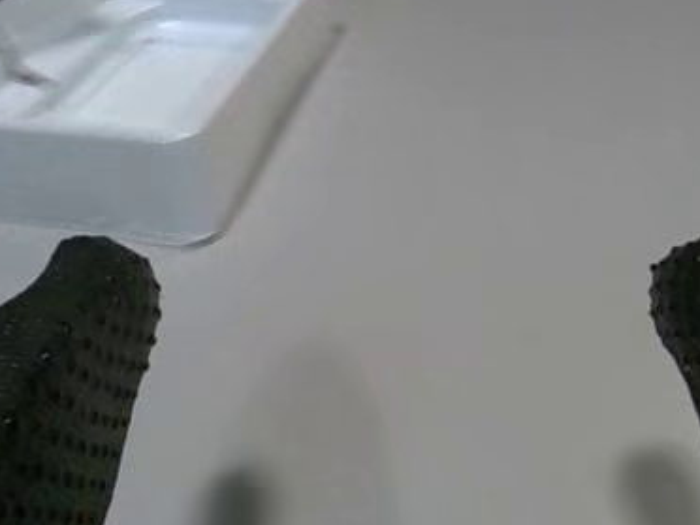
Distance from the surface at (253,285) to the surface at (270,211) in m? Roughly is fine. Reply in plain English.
That's roughly 0.03m.
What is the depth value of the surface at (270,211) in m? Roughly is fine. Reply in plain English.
I'd estimate 0.21m.
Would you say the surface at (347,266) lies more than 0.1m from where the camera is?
yes
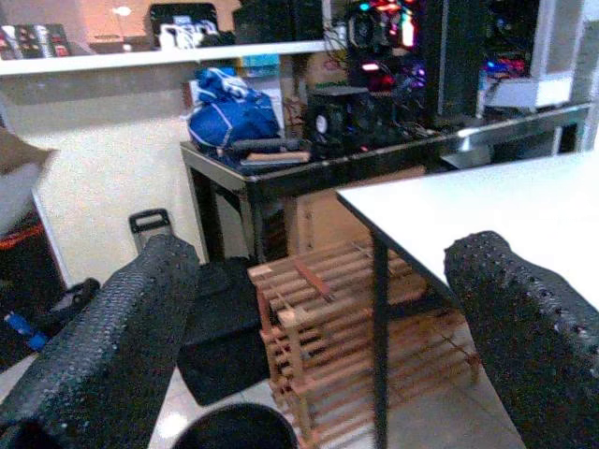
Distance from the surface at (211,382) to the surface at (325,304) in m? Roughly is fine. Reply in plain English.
That's roughly 0.49m.
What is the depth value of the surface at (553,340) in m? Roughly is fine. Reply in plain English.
I'd estimate 0.06m.
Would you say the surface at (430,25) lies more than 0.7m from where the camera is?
yes
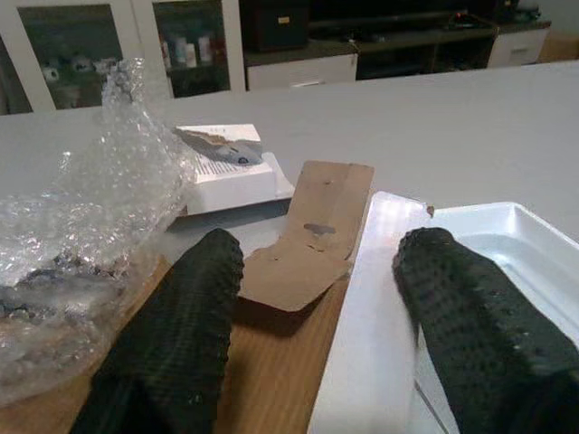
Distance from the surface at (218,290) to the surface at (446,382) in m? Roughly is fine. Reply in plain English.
That's roughly 0.05m.
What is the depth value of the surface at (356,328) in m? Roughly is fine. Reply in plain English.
I'd estimate 0.09m.
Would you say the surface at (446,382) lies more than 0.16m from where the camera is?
no
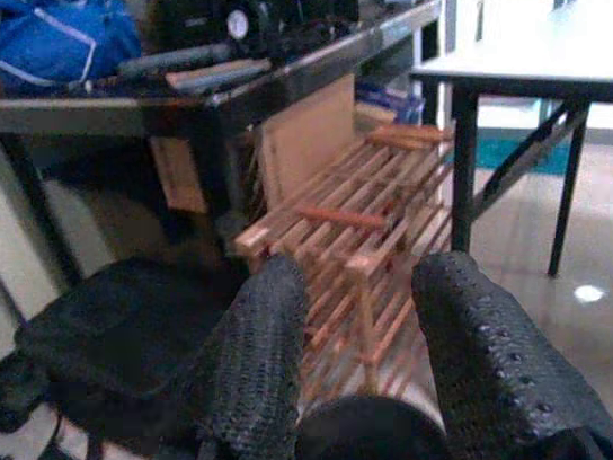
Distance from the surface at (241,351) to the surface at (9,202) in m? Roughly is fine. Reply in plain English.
That's roughly 1.26m.
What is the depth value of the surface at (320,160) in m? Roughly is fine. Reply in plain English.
I'd estimate 1.05m.
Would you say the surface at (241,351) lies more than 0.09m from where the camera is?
no
